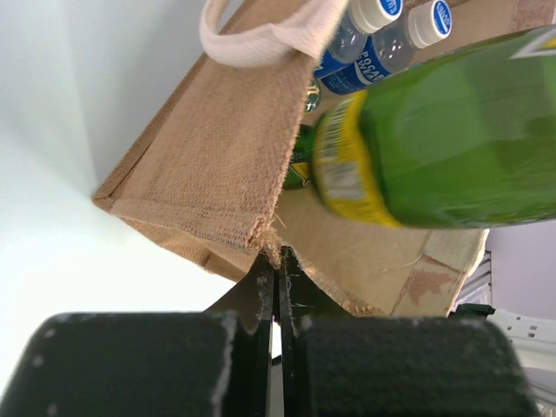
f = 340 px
Q1. Who is nearer to the camera, point (19, 31) or point (255, 129)? Reply in plain English.
A1. That's point (255, 129).

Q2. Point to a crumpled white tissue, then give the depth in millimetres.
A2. I'd need a view that shows the crumpled white tissue, and this one doesn't.

